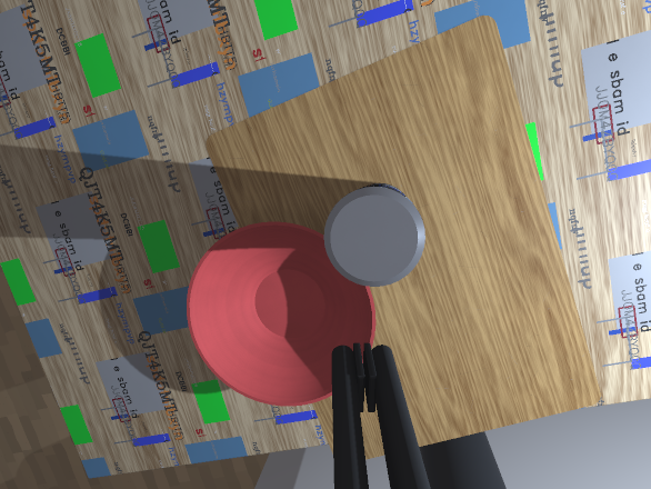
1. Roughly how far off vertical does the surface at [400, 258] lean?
about 90°
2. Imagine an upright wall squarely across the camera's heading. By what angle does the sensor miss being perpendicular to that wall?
about 13°
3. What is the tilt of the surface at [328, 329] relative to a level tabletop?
about 37°
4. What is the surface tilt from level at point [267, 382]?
about 42°
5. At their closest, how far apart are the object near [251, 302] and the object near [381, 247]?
about 7 millimetres
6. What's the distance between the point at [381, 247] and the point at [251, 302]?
about 189 millimetres
